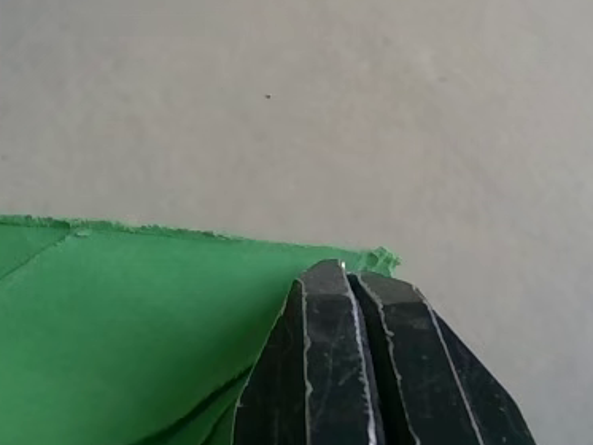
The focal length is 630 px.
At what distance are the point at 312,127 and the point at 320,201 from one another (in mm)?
17

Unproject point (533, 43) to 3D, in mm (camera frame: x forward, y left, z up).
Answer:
(140, -54, 41)

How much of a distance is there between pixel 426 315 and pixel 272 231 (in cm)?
4.2

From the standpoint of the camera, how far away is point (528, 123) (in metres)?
0.128

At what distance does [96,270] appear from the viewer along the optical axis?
10.1 centimetres

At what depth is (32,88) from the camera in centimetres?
12.7

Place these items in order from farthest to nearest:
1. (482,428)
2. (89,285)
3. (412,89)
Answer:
1. (412,89)
2. (89,285)
3. (482,428)

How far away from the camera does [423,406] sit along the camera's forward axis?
63 millimetres

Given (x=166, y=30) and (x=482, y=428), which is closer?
(x=482, y=428)

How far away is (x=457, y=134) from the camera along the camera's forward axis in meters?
0.125

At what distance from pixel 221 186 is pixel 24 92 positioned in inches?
1.85

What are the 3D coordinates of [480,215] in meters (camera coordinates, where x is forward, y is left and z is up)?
(0.116, -0.035, 0.001)

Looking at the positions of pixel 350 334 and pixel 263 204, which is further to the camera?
pixel 263 204

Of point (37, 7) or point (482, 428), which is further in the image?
point (37, 7)

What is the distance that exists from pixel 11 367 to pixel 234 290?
35 millimetres

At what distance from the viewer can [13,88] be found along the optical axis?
12.6 centimetres

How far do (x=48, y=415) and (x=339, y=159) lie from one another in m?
0.067

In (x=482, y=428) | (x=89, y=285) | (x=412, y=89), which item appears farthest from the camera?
(x=412, y=89)

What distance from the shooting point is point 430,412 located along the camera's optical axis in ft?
0.203

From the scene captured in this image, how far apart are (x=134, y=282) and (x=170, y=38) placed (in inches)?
2.39

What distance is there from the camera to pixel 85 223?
0.111 meters

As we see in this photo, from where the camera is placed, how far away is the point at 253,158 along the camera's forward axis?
0.395ft

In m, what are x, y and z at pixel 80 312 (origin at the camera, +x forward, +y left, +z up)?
(0.098, 0.034, -0.014)
